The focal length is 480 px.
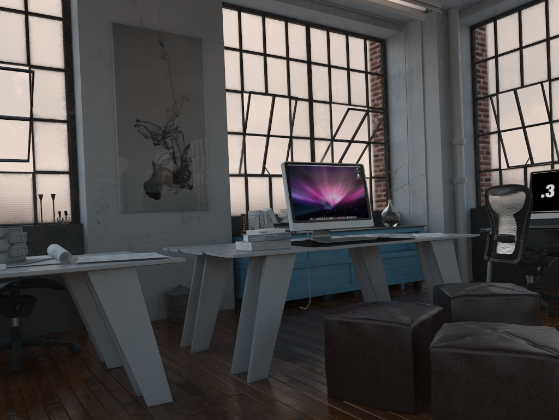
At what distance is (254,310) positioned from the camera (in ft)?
9.23

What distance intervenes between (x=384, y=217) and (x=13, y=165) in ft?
92.2

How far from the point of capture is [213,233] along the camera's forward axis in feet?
15.4

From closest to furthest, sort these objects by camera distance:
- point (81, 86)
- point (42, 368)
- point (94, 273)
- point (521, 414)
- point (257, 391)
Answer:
point (521, 414) < point (94, 273) < point (257, 391) < point (42, 368) < point (81, 86)

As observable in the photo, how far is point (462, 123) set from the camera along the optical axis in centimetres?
574

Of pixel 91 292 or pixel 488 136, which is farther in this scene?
pixel 488 136

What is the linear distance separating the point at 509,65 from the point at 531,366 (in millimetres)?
5031

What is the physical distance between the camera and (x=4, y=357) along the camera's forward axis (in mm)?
3308

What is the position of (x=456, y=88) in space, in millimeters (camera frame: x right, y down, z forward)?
(2095, -1589, 5722)

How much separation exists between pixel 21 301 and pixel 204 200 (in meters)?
1.92

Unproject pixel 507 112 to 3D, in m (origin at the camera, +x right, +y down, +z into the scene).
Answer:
(2.65, -1.29, 5.64)

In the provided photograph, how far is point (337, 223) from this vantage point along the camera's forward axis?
3.39m

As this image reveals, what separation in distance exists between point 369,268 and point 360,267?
16 cm

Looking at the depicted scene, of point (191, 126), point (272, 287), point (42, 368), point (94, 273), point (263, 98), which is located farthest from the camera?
point (263, 98)

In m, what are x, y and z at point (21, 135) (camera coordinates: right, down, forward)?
(-2.24, -0.76, 4.19)

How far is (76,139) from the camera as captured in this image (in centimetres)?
428

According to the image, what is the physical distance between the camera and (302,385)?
251 centimetres

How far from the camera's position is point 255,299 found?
111 inches

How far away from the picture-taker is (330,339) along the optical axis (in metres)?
2.31

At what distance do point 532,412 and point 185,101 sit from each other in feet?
12.5

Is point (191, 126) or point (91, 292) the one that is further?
point (191, 126)

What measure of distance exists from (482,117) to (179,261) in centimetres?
495

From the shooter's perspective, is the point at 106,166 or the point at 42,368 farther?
the point at 106,166
